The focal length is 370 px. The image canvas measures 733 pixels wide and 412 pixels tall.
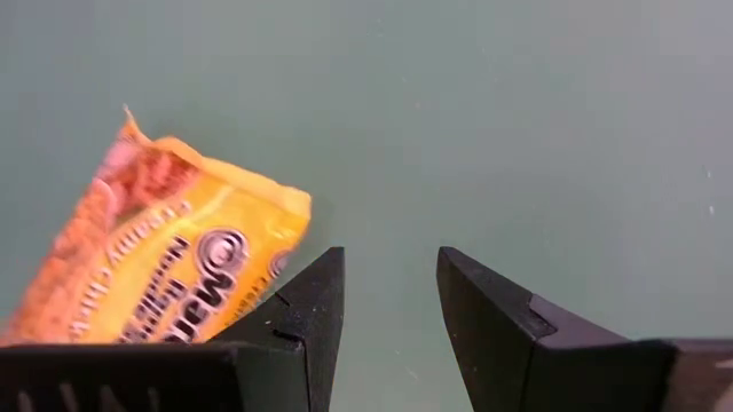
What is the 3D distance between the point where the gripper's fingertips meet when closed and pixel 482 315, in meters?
0.034

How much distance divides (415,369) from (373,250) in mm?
57

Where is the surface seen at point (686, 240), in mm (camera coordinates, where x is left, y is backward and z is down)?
(-132, -152, 15)

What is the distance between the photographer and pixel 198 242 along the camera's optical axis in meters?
0.162

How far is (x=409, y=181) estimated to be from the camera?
18.3 cm

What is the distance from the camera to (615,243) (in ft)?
0.518

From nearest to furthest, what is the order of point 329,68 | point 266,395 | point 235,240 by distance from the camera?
point 266,395 < point 235,240 < point 329,68

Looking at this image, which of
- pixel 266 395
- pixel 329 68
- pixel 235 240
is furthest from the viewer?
pixel 329 68

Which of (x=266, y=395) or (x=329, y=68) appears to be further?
(x=329, y=68)

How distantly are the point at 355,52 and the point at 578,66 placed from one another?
0.110 m

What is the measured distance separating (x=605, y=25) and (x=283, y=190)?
0.170 m

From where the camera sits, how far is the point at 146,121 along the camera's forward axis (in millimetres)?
220

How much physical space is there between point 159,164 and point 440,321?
153 millimetres

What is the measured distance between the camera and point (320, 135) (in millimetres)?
195

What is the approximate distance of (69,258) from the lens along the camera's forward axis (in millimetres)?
173

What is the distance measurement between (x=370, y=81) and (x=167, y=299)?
14.1 cm

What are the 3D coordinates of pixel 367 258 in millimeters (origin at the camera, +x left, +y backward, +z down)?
(0, -181, 27)

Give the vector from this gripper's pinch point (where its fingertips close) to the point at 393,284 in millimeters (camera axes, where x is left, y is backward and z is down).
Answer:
(-2, -68, 20)

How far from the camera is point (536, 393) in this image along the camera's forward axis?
60mm

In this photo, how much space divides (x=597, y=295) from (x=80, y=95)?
31.0 cm

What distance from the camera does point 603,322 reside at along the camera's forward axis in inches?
6.06

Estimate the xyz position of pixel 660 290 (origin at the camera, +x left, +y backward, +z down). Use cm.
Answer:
(-12.1, -15.1, 3.6)

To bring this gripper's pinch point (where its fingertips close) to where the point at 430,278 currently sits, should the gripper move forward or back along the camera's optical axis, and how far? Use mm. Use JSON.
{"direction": "forward", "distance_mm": 64}

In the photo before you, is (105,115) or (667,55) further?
(105,115)

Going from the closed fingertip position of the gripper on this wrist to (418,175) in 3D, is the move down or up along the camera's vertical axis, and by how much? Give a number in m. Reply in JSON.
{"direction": "up", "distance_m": 0.032}

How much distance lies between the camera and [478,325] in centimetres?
8.2

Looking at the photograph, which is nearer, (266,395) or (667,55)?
(266,395)
